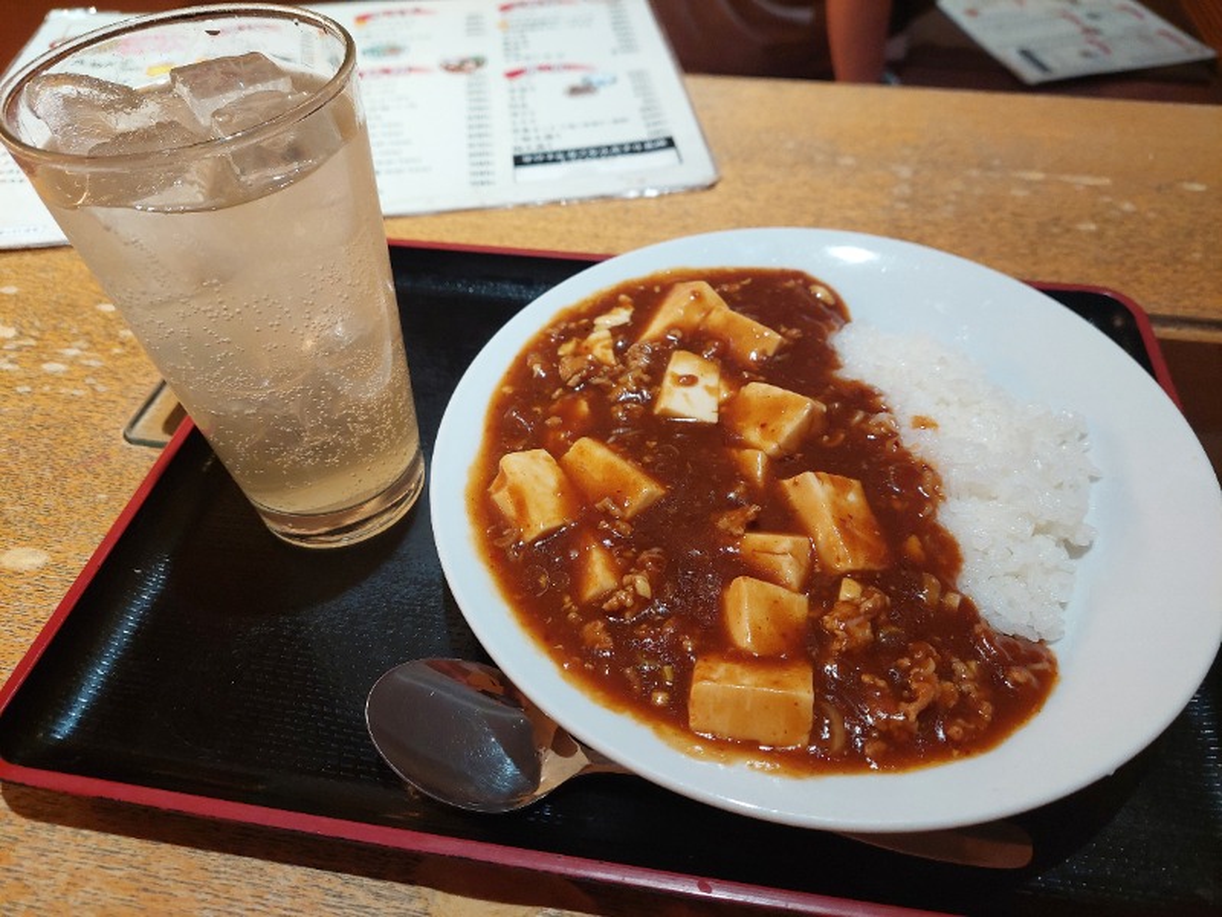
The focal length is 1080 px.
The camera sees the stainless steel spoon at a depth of 27.5 cm.
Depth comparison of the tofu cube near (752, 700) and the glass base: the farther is the glass base.
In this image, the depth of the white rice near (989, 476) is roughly 32.9 cm.
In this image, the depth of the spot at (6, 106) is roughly 27.4 cm.
